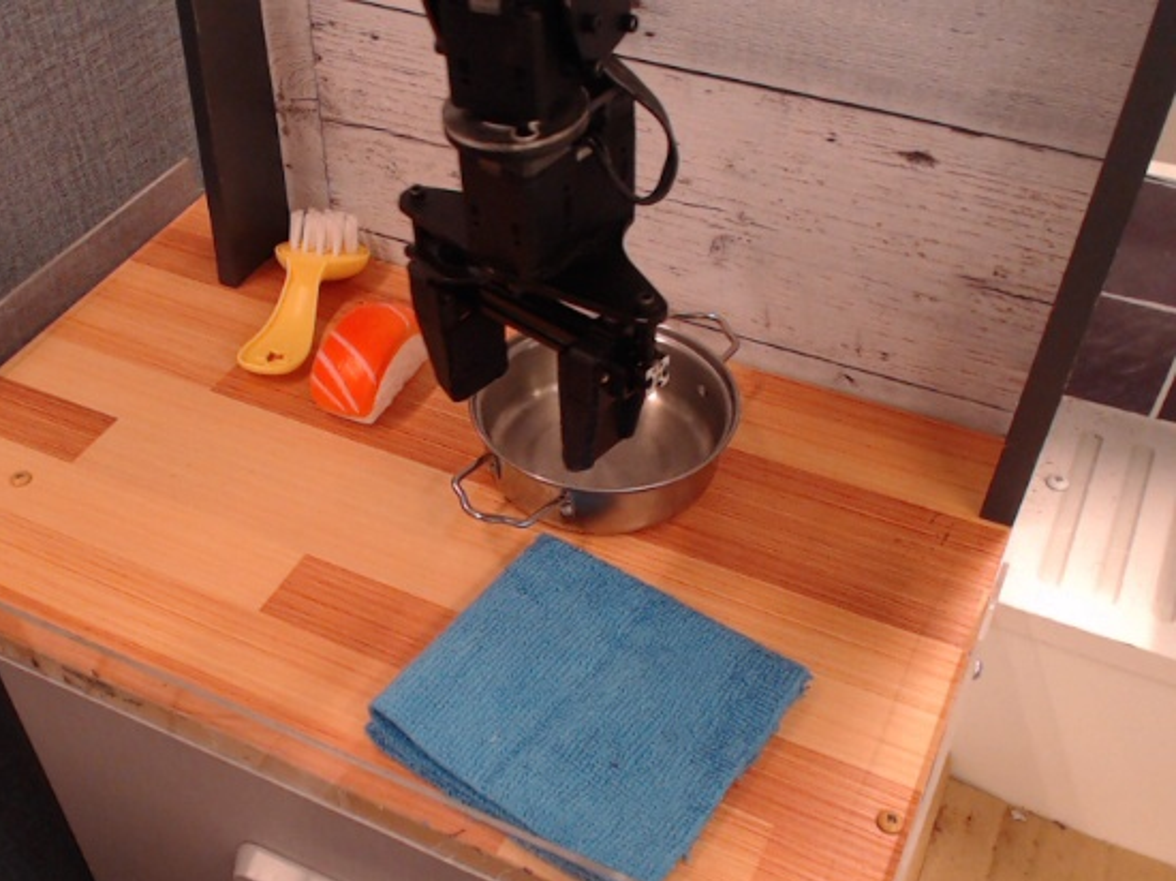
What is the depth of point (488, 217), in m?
0.368
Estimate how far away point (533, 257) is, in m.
0.366
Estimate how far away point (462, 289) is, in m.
0.410
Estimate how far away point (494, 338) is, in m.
0.440
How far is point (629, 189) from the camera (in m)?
0.383
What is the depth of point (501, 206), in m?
0.361
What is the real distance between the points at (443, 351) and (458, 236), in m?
0.046
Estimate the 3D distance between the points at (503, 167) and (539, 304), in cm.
5.3
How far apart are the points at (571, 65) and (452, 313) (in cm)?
10.2
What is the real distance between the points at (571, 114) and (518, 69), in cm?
2.3
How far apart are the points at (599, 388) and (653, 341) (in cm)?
2.0
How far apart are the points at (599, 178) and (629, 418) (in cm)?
7.8
